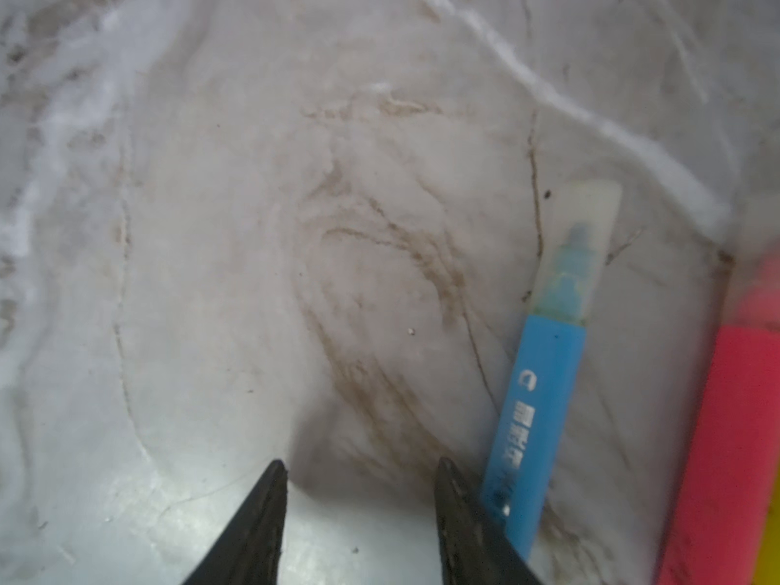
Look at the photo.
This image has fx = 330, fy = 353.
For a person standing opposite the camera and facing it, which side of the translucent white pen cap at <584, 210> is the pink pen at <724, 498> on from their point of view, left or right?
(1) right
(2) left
2
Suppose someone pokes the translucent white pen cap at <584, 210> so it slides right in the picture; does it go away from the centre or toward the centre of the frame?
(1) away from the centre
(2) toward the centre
1
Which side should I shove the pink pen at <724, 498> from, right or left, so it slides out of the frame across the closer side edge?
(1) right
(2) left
2
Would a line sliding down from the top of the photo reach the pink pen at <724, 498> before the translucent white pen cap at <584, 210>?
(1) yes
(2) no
2
